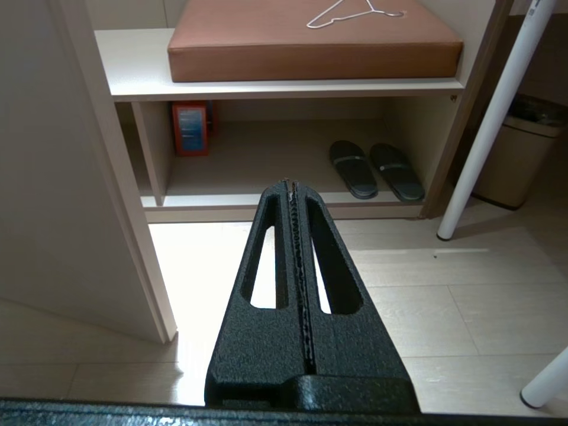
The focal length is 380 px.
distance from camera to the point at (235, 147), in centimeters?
132.8 centimeters.
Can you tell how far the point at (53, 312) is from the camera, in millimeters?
I'd estimate 882 millimeters.
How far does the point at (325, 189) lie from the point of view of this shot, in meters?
1.185 meters.
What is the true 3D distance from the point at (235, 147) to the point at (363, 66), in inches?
About 21.9 inches.
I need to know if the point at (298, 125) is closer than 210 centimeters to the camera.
Yes.
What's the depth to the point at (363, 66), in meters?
Roughly 0.920 meters.
